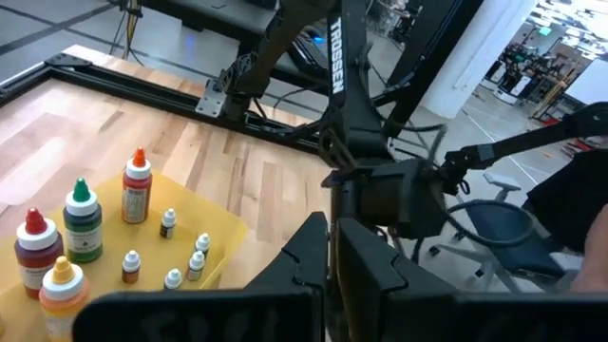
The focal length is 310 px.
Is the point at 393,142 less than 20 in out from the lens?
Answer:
Nope
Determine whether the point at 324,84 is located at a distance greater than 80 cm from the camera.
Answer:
Yep
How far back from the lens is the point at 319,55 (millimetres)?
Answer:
Somewhere near 1114 mm.
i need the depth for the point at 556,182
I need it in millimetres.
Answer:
Somewhere near 1759 mm.
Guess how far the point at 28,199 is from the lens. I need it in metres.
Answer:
The depth is 0.403 m.
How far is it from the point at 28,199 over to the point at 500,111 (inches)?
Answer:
About 247.0 in.
